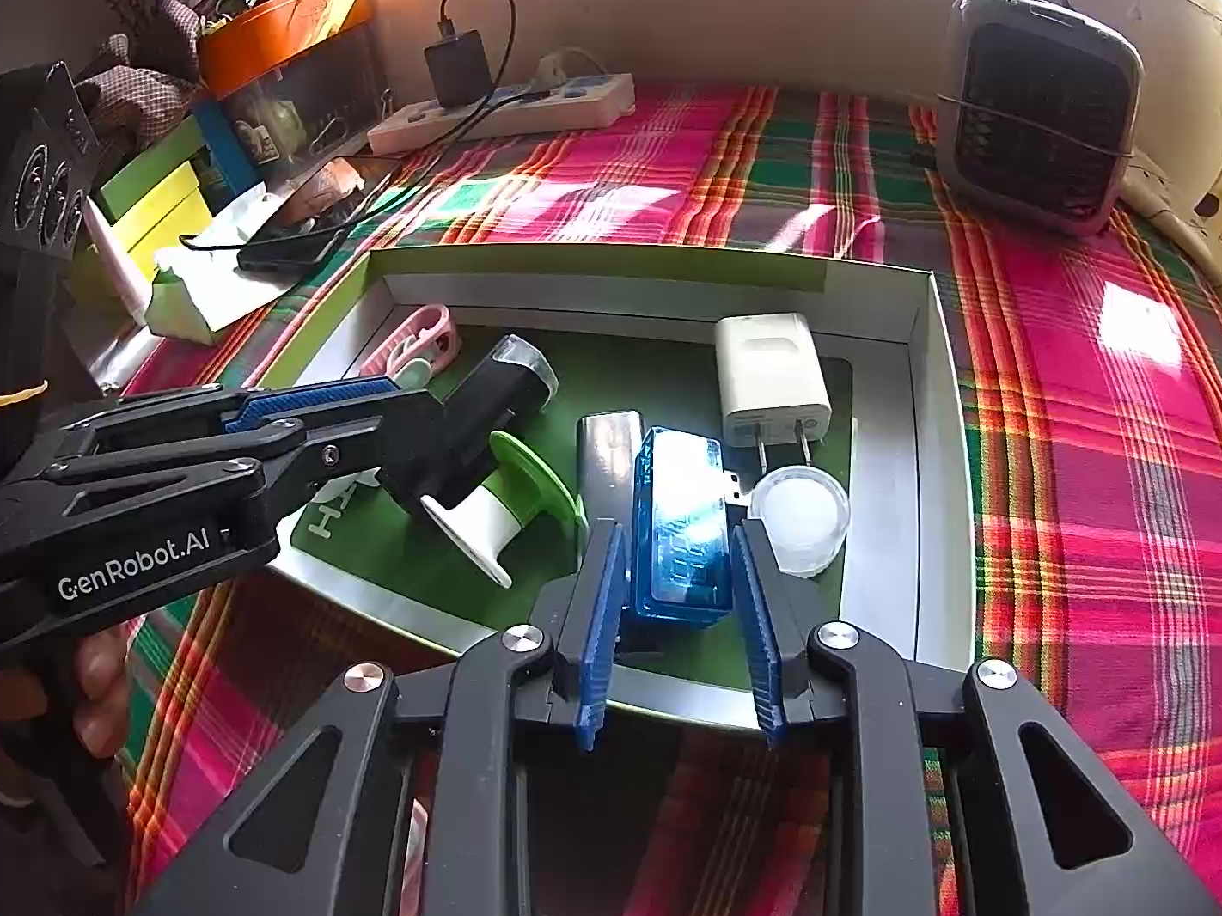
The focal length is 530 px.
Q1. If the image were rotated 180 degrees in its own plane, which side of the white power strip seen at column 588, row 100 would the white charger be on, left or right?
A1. Left

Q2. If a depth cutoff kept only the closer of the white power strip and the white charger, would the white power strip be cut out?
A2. Yes

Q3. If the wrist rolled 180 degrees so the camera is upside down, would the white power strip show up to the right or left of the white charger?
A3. Right

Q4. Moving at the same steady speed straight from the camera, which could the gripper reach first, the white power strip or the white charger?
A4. The white charger

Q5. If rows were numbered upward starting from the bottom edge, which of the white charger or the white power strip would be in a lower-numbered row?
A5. The white charger

